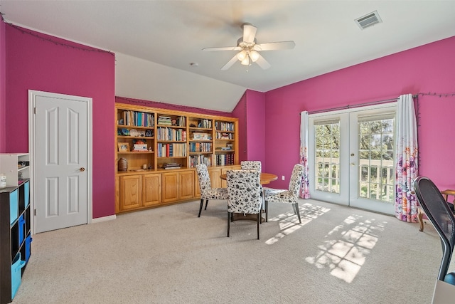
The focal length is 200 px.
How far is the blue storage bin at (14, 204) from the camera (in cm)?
179.2
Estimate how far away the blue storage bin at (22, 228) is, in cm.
201.8
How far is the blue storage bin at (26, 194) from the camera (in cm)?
226.2
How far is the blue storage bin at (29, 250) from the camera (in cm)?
217.4
